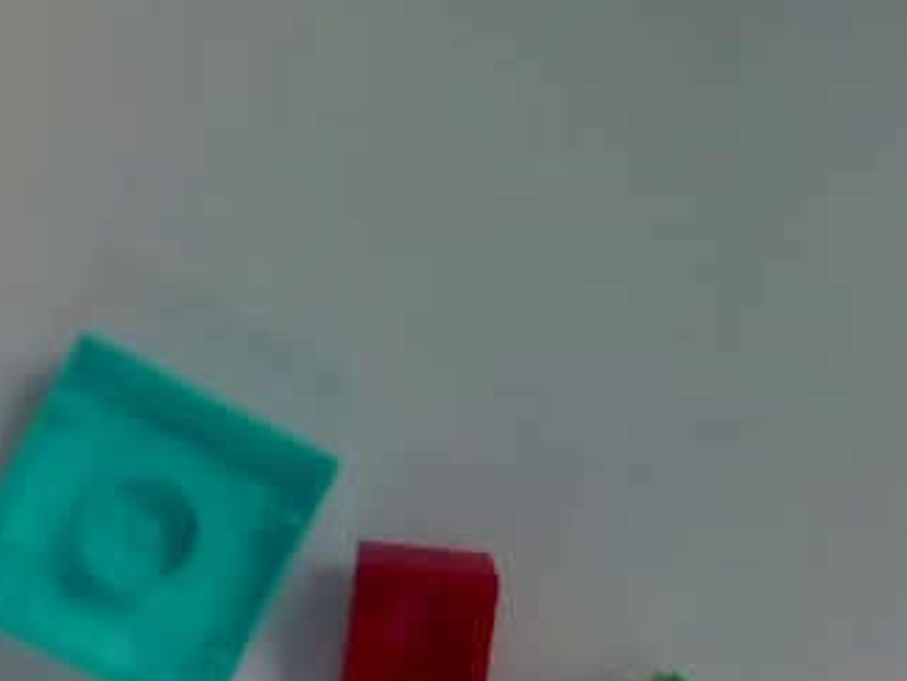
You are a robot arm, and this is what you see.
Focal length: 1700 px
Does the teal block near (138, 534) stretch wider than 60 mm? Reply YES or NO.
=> NO
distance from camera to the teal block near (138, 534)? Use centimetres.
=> 18 cm
